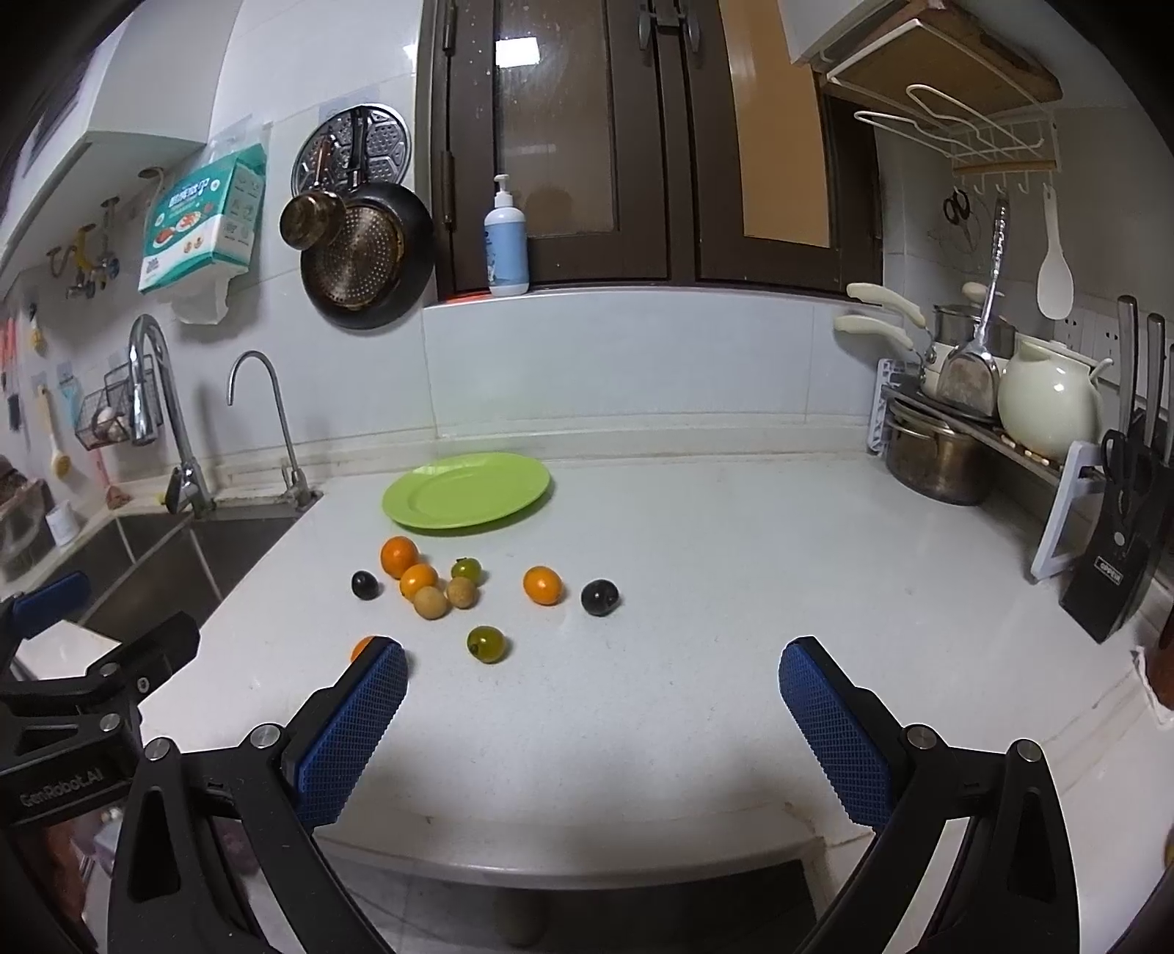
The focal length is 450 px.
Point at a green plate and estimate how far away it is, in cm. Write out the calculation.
Pixel: (470, 488)
Edge pixels: (382, 504), (550, 477)
Size in the image = sqrt((550 - 382)**2 + (504 - 477)**2) = 170 px
Actual size ~ 21.9 cm
Distance from the camera = focal length * actual size / size in the image = 450 * 21.9 / 170 = 58.0 cm
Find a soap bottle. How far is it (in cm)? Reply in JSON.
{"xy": [507, 260], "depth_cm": 56.5}
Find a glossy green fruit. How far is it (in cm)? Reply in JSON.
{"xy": [486, 643], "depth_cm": 31.2}
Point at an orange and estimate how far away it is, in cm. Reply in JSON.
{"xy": [397, 555], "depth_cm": 40.3}
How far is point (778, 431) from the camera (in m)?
0.67
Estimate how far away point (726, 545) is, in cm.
45.4
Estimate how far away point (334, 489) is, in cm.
63.5
